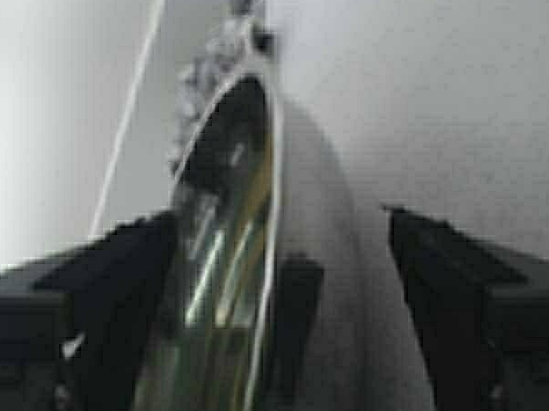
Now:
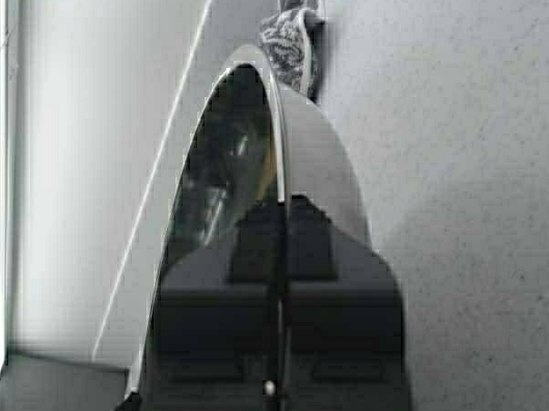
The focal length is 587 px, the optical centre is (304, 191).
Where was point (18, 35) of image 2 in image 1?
out of view
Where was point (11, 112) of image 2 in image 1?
out of view
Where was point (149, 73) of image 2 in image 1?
[97, 85]
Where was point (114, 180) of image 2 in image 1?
[64, 193]
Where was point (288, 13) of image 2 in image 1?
[233, 24]
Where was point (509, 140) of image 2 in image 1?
[429, 152]
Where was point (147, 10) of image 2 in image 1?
[92, 20]
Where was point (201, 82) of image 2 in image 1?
[150, 93]
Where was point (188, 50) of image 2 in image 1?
[136, 61]
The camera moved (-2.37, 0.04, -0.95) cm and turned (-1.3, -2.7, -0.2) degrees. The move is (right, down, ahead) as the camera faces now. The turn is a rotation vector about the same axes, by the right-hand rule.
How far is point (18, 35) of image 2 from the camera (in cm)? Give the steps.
Same point in image 1: out of view, so can't triangulate
Depth by eye ~ 64.5 cm
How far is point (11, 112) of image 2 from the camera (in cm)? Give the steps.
Same point in image 1: out of view, so can't triangulate
Depth by eye ~ 73.6 cm
